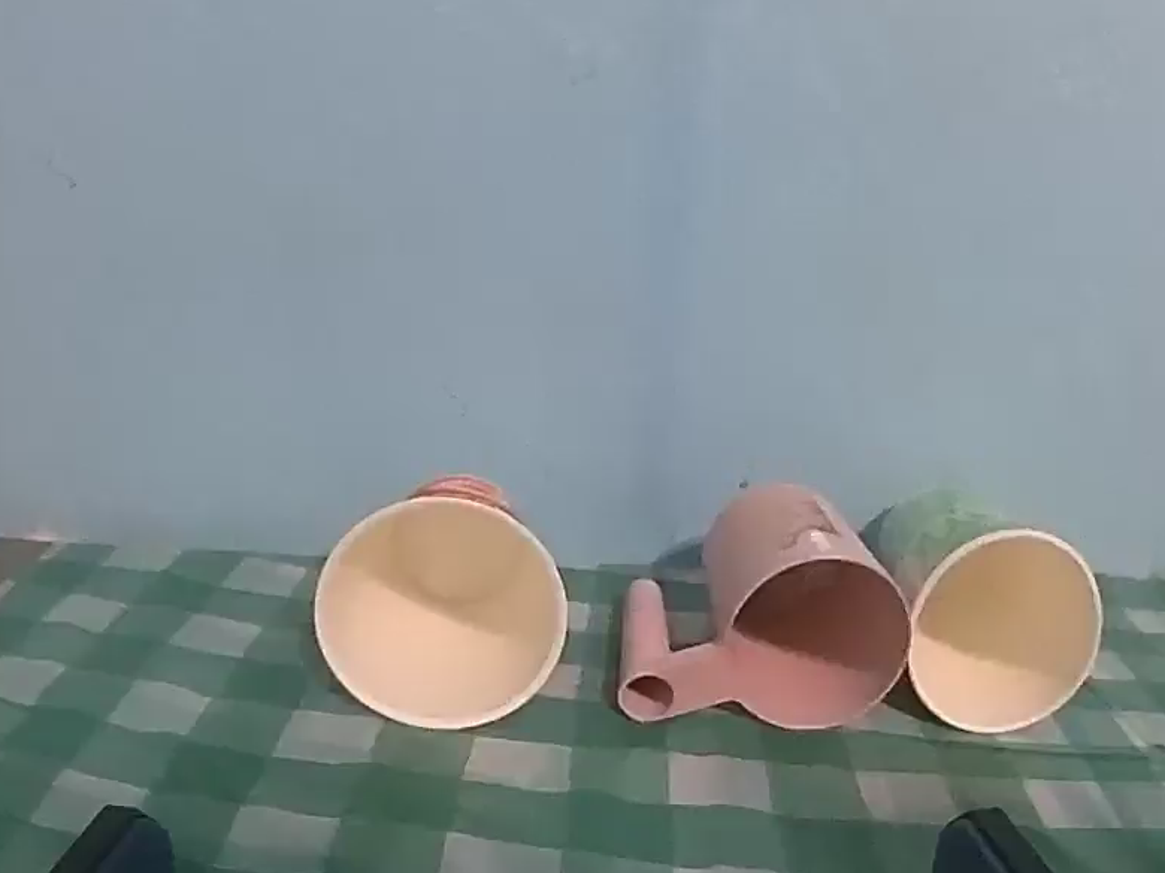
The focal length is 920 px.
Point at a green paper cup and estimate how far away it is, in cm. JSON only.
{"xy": [996, 627], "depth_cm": 38.9}
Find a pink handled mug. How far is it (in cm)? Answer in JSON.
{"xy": [790, 615], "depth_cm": 38.7}
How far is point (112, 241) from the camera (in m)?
0.405
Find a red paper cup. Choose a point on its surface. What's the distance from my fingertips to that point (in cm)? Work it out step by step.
Where the fingertips would meet: pixel (544, 782), depth ≈ 13.1 cm
Red paper cup: pixel (439, 612), depth ≈ 40.4 cm
Forward = object depth - fingertip depth = 40.4 - 13.1 = 27.3 cm
Right of the fingertips ≈ -4.7 cm
Down from the fingertips ≈ -0.4 cm
Distance = √(forward² + right² + down²) = √(27.3² + (-4.7)² + (-0.4)²) = 27.7 cm
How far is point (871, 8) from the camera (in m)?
0.365
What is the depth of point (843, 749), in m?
0.333
